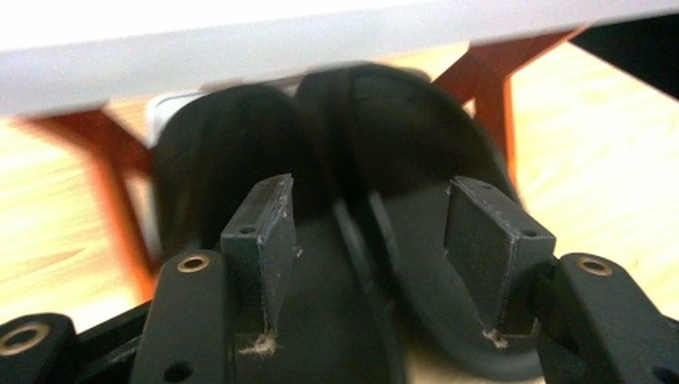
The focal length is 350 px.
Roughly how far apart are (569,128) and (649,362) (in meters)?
0.338

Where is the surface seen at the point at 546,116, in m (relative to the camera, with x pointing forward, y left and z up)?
(0.339, -0.203, 0.075)

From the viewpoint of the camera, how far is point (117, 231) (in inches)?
6.22

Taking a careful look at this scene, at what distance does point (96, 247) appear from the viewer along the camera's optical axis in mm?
228

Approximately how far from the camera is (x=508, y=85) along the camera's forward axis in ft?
0.759

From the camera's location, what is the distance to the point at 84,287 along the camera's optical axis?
0.209 meters

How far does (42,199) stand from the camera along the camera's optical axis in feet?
0.834

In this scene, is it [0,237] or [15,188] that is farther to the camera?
[15,188]

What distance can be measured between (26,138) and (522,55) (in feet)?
1.295

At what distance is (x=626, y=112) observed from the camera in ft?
1.141

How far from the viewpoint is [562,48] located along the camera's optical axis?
43.9 cm

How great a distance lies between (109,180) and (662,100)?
1.639 ft

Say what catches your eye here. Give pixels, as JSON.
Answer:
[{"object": "black shoes", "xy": [353, 160]}]

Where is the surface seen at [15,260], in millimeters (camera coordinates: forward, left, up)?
(221, 207, -43)

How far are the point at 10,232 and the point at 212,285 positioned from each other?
0.263 m

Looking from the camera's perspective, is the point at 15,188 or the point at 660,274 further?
the point at 15,188

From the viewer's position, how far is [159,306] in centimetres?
5.7
